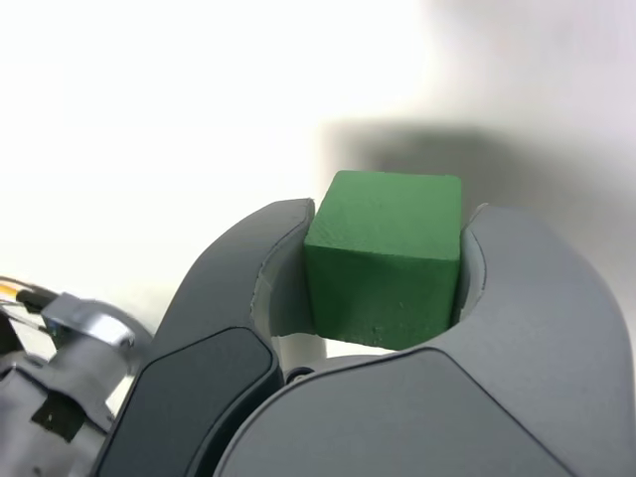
Q: Does the solid green cube at (383,259) lie beyond 7 cm of the camera?
A: yes
Q: checking depth order, the point at (600,166) or the point at (279,169) nearer the camera?
A: the point at (600,166)
Q: Tell me how far into the scene the point at (552,390) sits, measured from the camera. Give it in centimeters. A rough figure will do.
A: approximately 5 cm
Q: Distance from the point at (552,390) to the solid green cube at (383,259), in centimeters? A rough figure will do.
A: approximately 5 cm
Q: What is the distance between the point at (341,332) and the point at (580,112), measured point to point, in centimeters? A rough figure will do.
A: approximately 14 cm
Q: From the camera's point of view, is the point at (580,112) or the point at (120,90) farther away?
A: the point at (120,90)
